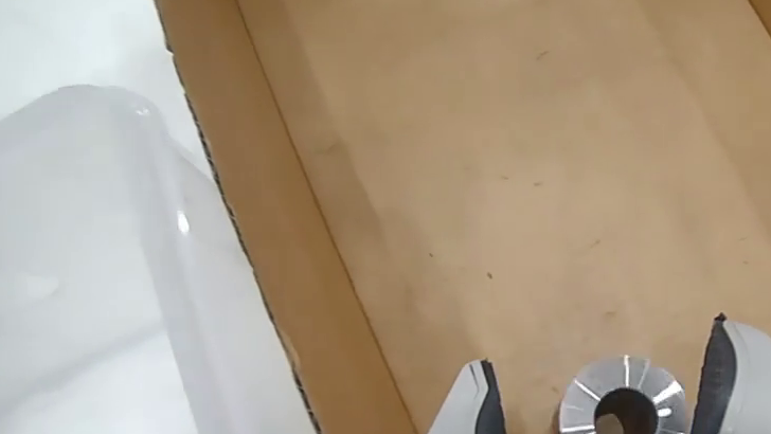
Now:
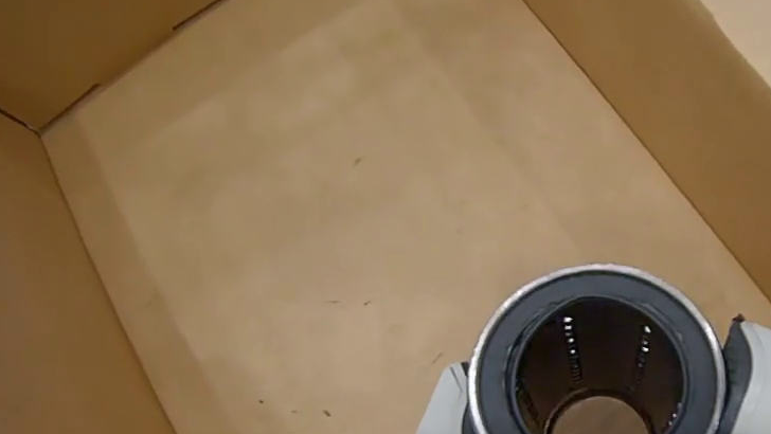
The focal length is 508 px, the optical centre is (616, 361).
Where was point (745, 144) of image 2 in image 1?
out of view
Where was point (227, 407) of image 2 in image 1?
[398, 253]
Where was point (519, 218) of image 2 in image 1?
[683, 133]
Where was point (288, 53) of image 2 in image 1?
out of view
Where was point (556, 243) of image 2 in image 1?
[713, 161]
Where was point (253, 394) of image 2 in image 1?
[424, 246]
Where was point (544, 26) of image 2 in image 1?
out of view
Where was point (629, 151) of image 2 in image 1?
out of view
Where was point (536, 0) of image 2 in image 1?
out of view
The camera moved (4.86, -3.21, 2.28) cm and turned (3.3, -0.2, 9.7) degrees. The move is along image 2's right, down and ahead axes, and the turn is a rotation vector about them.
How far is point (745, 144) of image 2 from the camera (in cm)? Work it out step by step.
Same point in image 1: out of view, so can't triangulate
Estimated depth ≈ 14.2 cm
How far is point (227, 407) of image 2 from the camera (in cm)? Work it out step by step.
Same point in image 1: (398, 253)
Lens distortion: too large to triangulate
Estimated depth ≈ 17.5 cm
